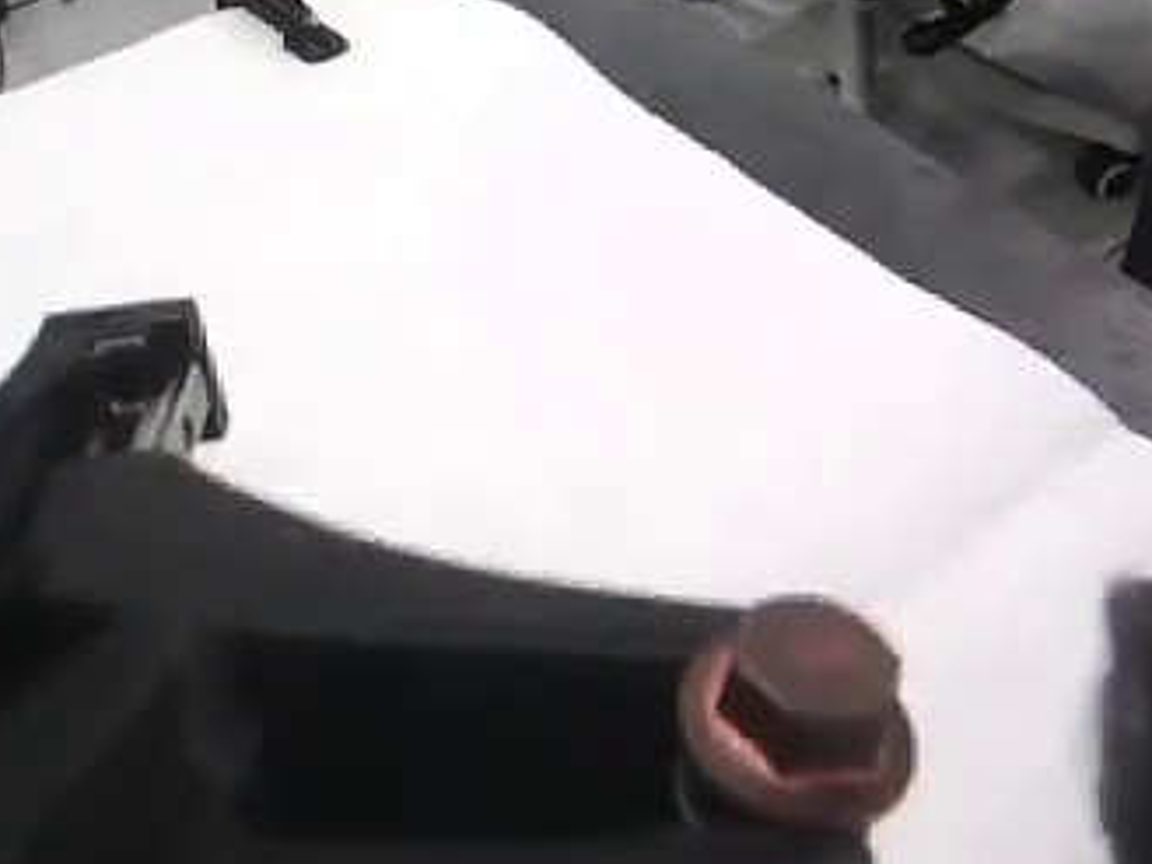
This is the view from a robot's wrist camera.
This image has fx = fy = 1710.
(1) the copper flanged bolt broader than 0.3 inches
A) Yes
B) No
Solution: A)
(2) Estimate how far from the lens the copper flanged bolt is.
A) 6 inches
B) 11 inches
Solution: A)
